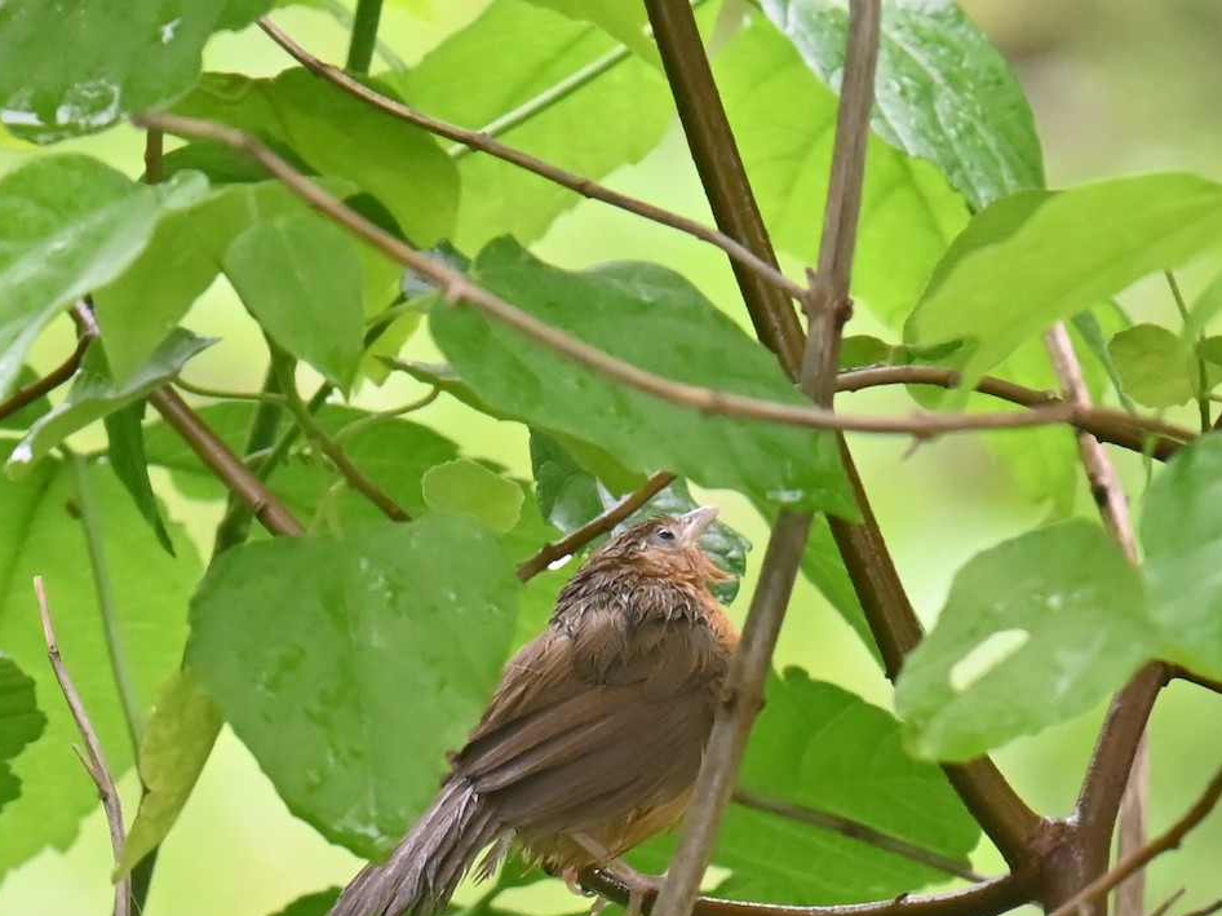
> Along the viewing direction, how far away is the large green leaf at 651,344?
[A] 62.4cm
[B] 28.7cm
A
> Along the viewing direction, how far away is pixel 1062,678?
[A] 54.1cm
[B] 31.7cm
A
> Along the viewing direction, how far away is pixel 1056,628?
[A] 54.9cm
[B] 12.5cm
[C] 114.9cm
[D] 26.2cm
A
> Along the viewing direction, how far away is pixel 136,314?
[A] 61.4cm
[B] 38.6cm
A
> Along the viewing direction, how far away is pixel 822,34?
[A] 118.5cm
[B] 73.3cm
B
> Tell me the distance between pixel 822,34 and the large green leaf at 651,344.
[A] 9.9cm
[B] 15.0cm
B
